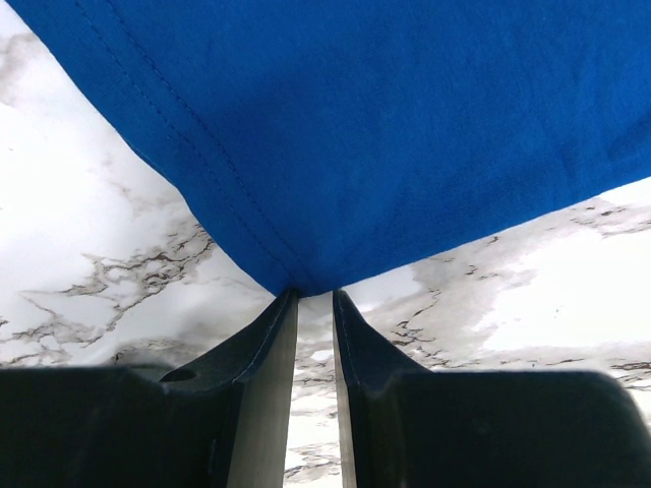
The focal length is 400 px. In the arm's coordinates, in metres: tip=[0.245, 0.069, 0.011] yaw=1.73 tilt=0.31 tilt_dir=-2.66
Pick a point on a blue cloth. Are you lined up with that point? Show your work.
Blue cloth: pixel (344, 139)
Where the gripper would land: (311, 296)
Gap right in the picture ~ 0.011 m
Gap up in the picture ~ 0.060 m
Picture right, in the arm's axes = (cos(yaw), sin(yaw)) = (cos(1.73), sin(1.73)) = (-0.159, 0.987)
Picture up, in the arm's axes = (-sin(yaw), cos(yaw)) = (-0.987, -0.159)
Move = gap right * picture right + gap up * picture up = 0.011 * (-0.159, 0.987) + 0.060 * (-0.987, -0.159) = (-0.061, 0.001) m
Target = tip + move = (0.245, 0.069) + (-0.061, 0.001) = (0.184, 0.070) m
Distance to move = sqrt((-0.061)**2 + 0.001**2) = 0.061 m
Lined up (within 0.02 m)? 0.061 >= 0.02, so no
